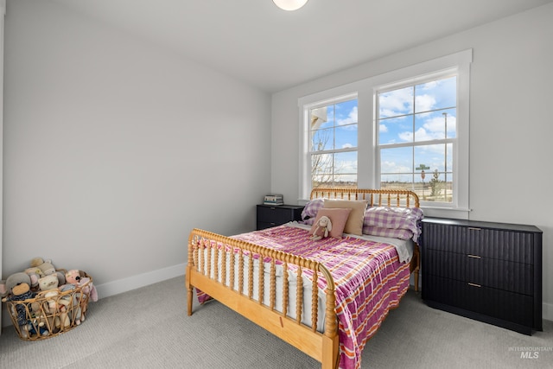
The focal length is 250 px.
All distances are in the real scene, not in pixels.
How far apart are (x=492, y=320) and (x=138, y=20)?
172 inches

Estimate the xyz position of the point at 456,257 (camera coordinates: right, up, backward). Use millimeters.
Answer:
(1696, -683, -2385)

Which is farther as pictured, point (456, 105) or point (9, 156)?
point (456, 105)

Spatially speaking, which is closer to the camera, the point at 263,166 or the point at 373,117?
the point at 373,117

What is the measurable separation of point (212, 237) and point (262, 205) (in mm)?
2108

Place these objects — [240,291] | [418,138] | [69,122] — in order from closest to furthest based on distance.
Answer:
[240,291] → [69,122] → [418,138]

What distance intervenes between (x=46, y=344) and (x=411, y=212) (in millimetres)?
3439

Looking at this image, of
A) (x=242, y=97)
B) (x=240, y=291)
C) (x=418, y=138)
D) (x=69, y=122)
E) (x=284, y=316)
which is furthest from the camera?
(x=242, y=97)

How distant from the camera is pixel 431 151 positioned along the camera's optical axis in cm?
302

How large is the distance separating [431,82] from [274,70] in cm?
204

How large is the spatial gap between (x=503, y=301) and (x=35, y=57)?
15.2 feet

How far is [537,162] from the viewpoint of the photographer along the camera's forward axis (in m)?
2.35

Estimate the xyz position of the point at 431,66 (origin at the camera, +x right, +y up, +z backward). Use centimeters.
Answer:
(178, 136, -290)

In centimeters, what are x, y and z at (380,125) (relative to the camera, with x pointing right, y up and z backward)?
(139, 79, -339)

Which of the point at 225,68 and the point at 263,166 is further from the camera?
the point at 263,166

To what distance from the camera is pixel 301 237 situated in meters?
2.74

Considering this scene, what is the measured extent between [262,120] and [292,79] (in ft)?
2.88

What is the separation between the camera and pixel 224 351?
1850 millimetres

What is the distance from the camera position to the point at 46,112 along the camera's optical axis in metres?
2.32

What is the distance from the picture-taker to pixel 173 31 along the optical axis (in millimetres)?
2756

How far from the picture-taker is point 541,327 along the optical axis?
6.81 ft

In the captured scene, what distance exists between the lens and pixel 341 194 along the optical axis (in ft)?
11.8

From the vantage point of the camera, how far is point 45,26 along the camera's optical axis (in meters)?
2.32
